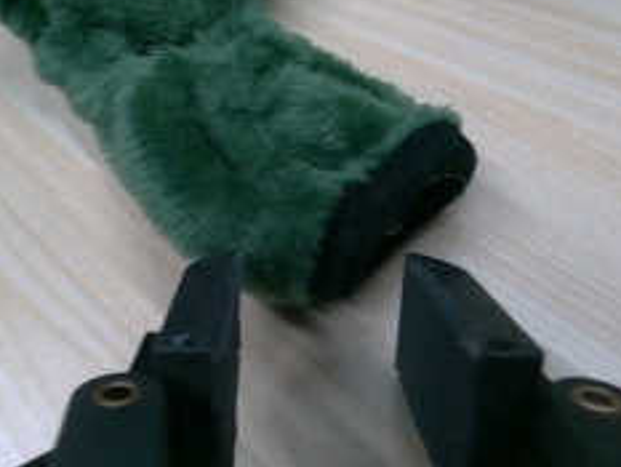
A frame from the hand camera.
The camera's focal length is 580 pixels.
### Point 3,158 to the black cuff at 398,209, how far? Answer in a sentence.
Between point 3,158 and the black cuff at 398,209, the distance is 11.8 cm.

### Work out how far the black cuff at 398,209 is from the camera's viewpoint. Answer in a sentence.
In camera coordinates, the black cuff at 398,209 has a depth of 10.5 cm.

### From this vantage point, how far off is point 462,294? Answer in a sentence.
From the look of it, point 462,294 is 8.2 cm from the camera.

### Looking at this photo, is point 1,409 or point 182,30 farther from where the picture was taken? Answer in a sentence.
Given point 1,409 and point 182,30, the farther one from the lens is point 182,30.

### What's the straight distance from point 3,230 over to point 182,30? Tell me briefly.
The distance from point 3,230 to point 182,30 is 7.2 cm.

